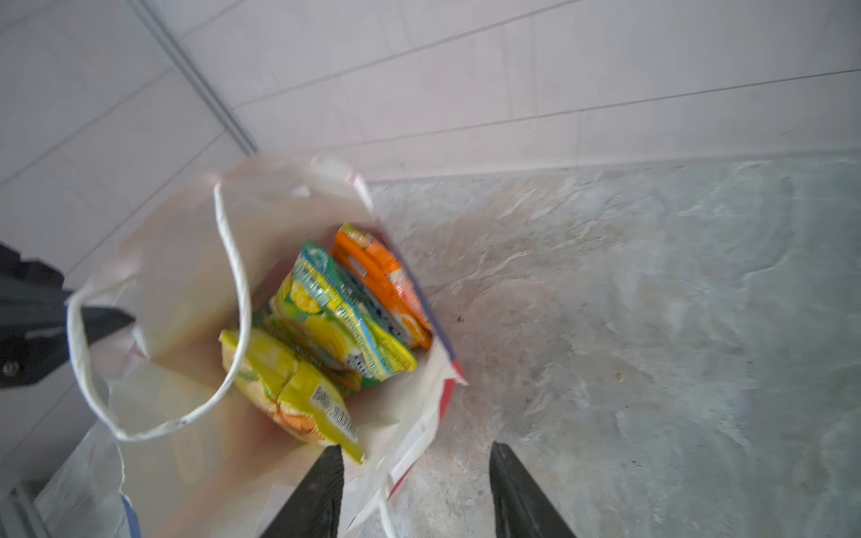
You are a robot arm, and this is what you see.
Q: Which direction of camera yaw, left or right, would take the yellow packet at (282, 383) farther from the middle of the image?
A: Right
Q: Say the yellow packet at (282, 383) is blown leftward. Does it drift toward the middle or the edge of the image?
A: The edge
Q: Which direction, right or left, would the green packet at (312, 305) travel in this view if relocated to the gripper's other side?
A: Right
